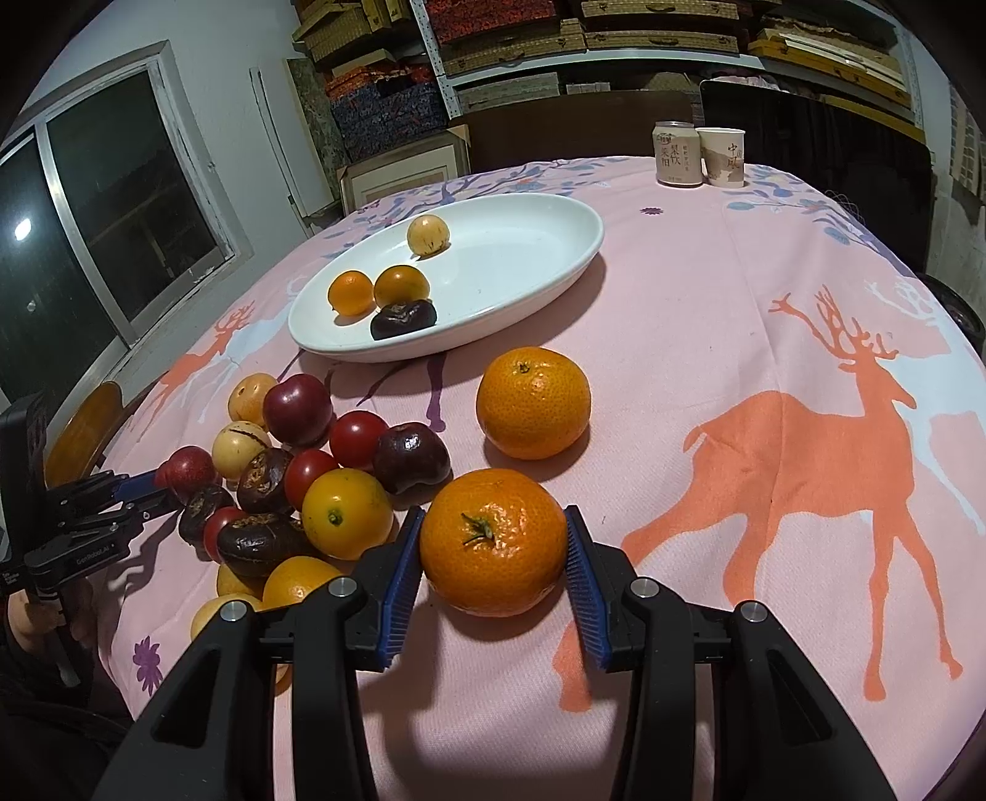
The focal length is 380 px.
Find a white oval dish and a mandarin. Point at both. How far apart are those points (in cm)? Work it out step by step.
White oval dish: at (524, 247), depth ≈ 30.1 cm
Mandarin: at (493, 549), depth ≈ 9.1 cm
Offset across the image ≈ 18.2 cm
Depth offset = 30.1 - 9.1 = 21.0 cm
Distance = √(offset across the image² + depth offset²) = √(18.2² + 21.0²) = 27.8 cm
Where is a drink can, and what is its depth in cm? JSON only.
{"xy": [678, 153], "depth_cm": 35.3}
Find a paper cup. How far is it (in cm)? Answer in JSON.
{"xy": [725, 158], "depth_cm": 33.8}
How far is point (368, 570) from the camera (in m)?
0.083
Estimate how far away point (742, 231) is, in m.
0.263
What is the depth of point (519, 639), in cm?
10.6
